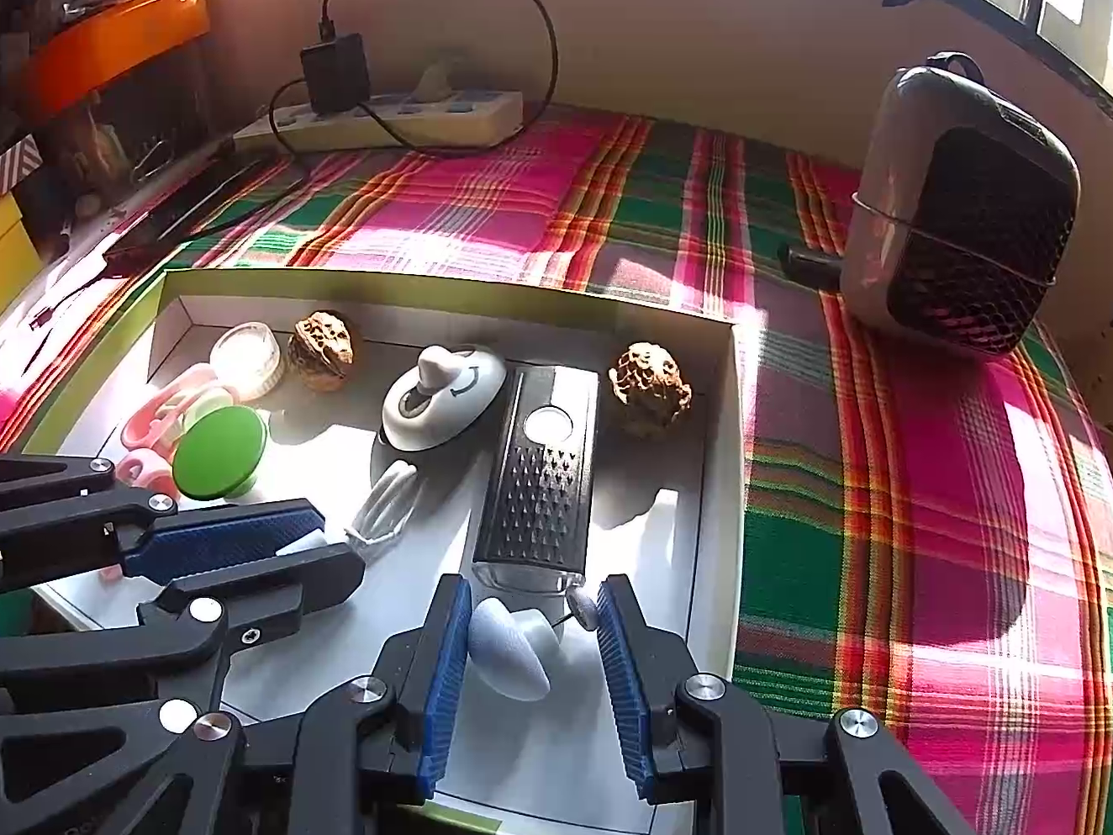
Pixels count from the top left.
[request] If the grater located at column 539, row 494 stays put, which way does the cloth located at column 941, row 571 go to reach it, right or left?
[reply] Left
[request] If the robot picked up the small heater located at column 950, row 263 and carried it over to the grater, would it move up or down in the image?
[reply] Down
[request] can you tell me if the small heater is down or up from the cloth located at column 941, row 571 in the picture?
[reply] Up
[request] Which direction, right or left, would a robot push the grater to get it to the small heater?
[reply] Right
